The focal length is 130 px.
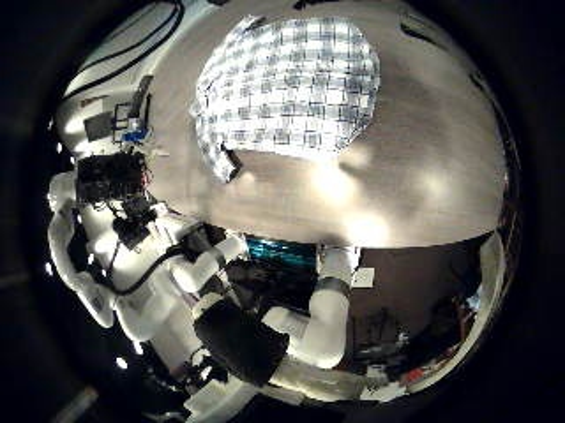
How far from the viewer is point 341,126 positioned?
0.209 meters

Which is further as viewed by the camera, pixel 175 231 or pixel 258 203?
pixel 175 231

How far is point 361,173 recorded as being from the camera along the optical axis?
232 millimetres

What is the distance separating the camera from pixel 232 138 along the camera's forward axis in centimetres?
32.4

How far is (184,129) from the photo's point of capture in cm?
43.8

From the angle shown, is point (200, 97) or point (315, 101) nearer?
point (315, 101)

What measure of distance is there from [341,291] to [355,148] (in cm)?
30.9

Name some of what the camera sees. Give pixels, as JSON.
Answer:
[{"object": "shirt", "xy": [292, 85]}]

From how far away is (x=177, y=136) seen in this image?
0.479 m

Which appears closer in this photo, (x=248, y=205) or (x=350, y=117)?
(x=350, y=117)

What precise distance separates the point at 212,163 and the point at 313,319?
490 mm

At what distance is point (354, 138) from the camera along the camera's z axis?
21.4cm

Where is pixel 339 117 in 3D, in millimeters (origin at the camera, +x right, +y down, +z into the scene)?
(115, -170, 204)

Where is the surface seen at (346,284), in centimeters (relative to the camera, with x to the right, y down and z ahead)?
(17.2, 19.1, 28.2)

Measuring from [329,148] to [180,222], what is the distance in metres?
2.193

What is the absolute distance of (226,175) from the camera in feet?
1.160

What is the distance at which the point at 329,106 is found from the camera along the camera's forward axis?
205 millimetres

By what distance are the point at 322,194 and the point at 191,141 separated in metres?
0.521
